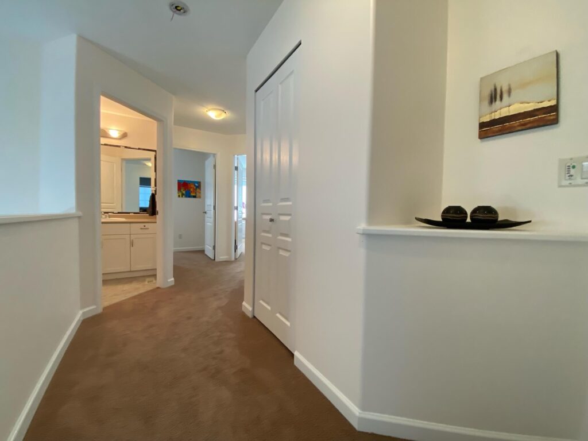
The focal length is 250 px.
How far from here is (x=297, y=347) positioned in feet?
5.49

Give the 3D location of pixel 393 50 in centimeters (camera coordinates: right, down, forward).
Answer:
(47, -80, 119)

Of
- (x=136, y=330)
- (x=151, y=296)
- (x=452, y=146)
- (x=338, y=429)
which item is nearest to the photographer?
(x=338, y=429)

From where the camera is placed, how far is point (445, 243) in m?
1.06

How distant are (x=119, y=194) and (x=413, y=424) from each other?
4525mm

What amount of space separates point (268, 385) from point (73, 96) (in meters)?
2.84

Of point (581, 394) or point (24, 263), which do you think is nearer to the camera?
point (581, 394)

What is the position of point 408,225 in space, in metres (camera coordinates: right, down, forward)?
(0.56, 0.03, 1.24)

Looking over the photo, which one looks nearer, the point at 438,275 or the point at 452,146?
the point at 438,275

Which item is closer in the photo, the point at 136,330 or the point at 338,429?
the point at 338,429

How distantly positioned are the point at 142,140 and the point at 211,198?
4.96 ft

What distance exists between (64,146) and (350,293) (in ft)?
9.22

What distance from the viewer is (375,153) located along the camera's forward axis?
115 centimetres

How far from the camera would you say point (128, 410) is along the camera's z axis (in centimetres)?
128

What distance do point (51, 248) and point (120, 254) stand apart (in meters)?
2.13

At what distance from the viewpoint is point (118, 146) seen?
12.9ft

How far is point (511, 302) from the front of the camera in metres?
0.99

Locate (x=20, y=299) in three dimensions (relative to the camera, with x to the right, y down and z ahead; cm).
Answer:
(-131, 38, 121)

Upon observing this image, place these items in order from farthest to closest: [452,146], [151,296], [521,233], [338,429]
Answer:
[151,296], [452,146], [338,429], [521,233]

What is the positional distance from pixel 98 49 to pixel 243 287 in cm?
295

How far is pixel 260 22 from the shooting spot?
2.06 meters

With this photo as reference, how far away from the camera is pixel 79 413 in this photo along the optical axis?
1.26 m

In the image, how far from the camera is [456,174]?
4.48ft
